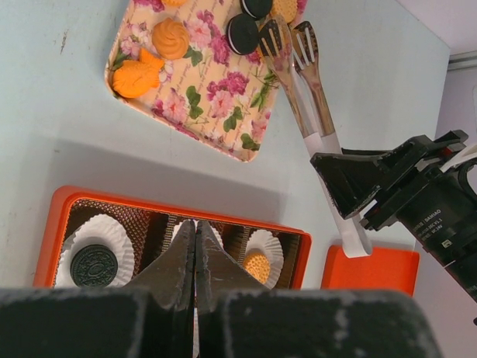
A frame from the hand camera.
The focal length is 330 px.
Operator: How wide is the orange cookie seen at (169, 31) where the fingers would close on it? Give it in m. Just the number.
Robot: 0.039
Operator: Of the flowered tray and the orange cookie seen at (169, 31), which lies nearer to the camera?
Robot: orange cookie
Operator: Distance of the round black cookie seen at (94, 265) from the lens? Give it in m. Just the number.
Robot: 0.329
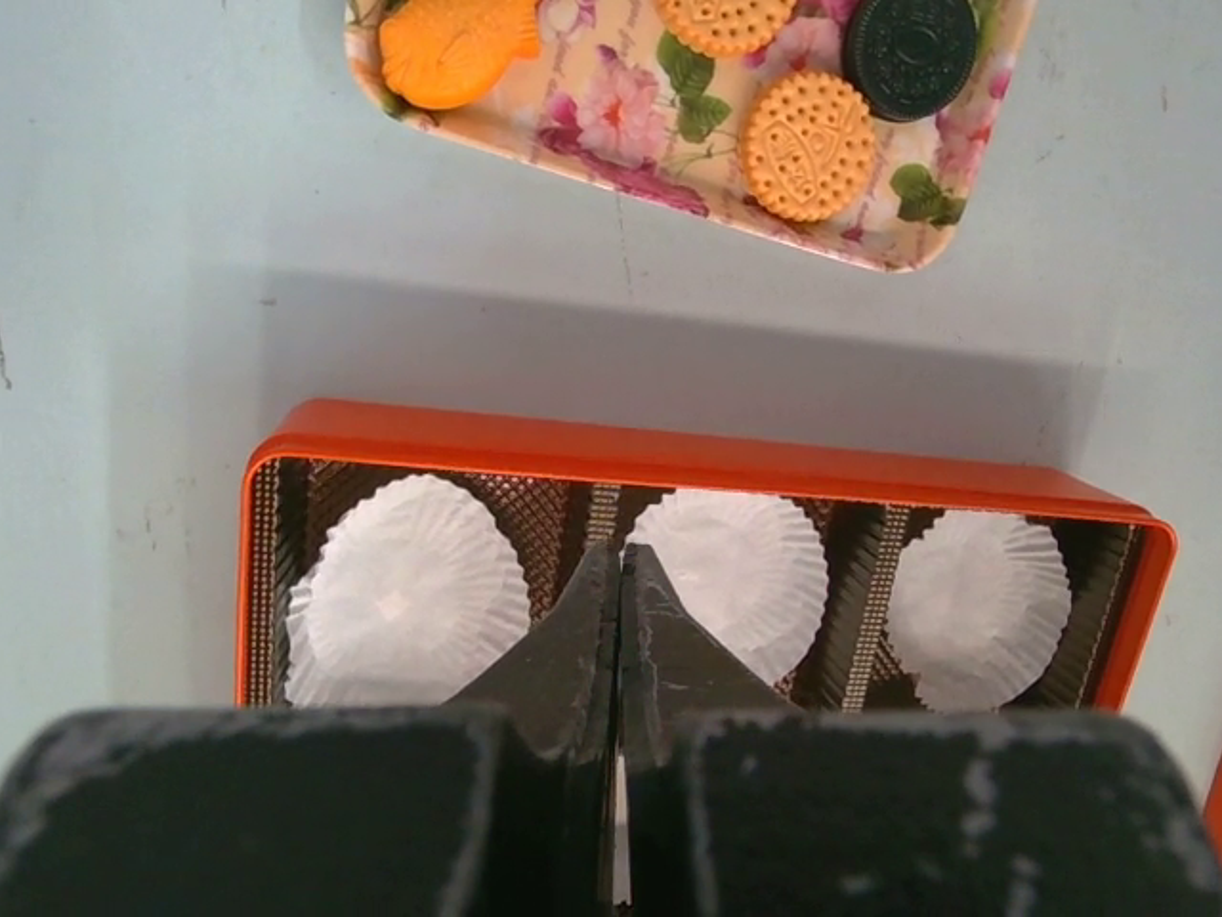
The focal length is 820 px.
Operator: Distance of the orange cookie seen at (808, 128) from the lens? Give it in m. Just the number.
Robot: 0.274
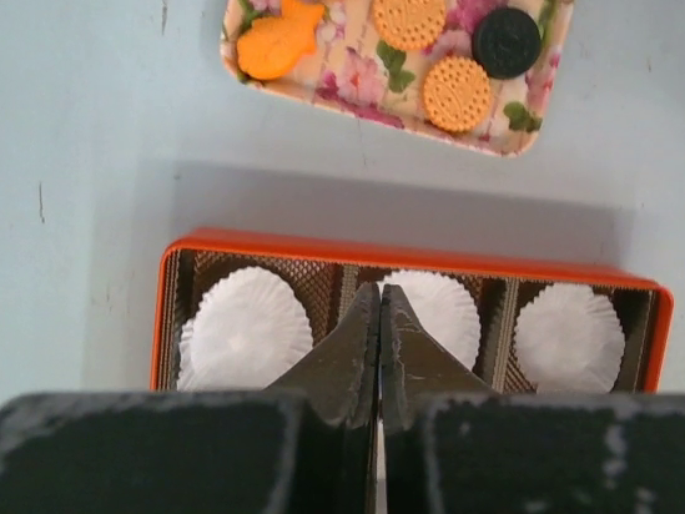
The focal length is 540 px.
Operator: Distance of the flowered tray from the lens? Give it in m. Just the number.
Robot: 0.351
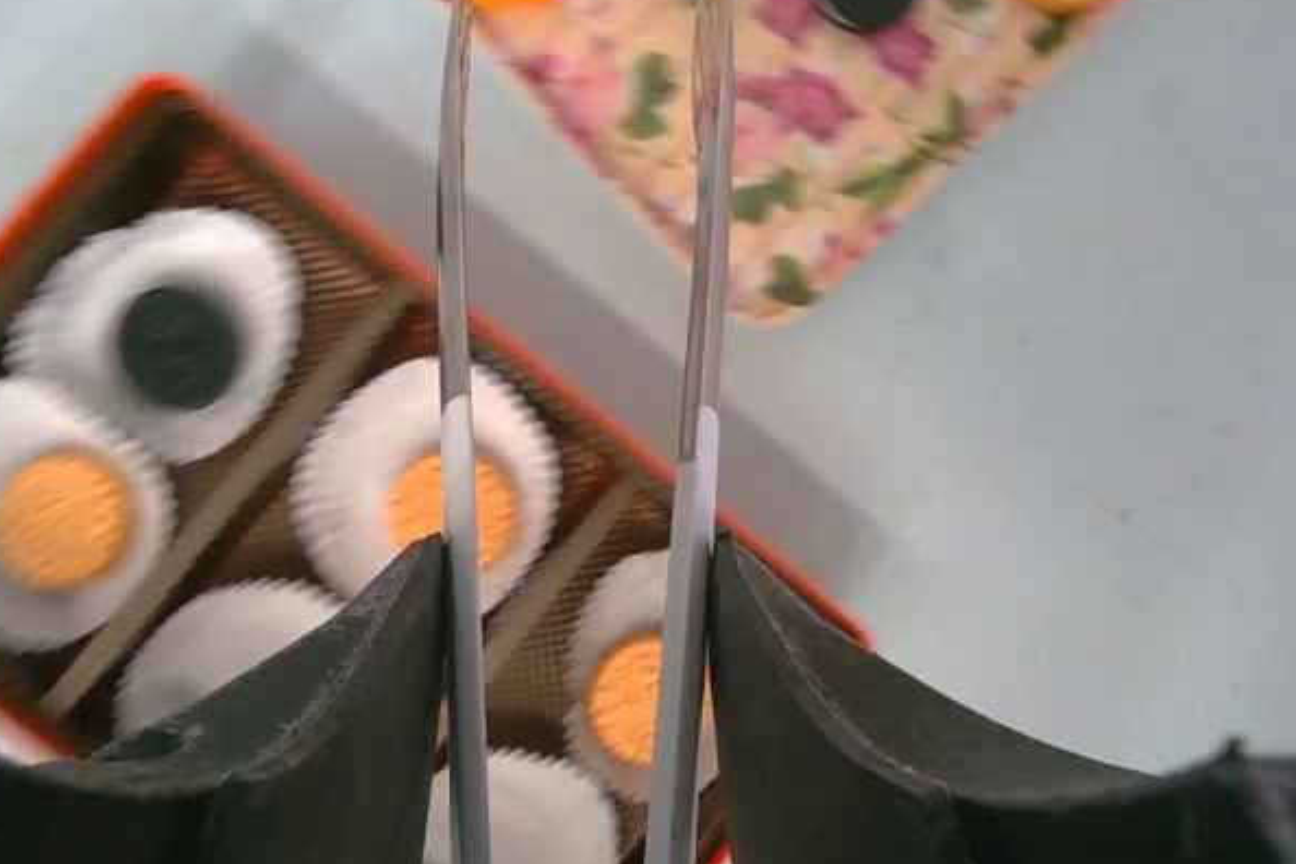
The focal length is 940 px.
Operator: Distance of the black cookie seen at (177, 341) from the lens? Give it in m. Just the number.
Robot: 0.345
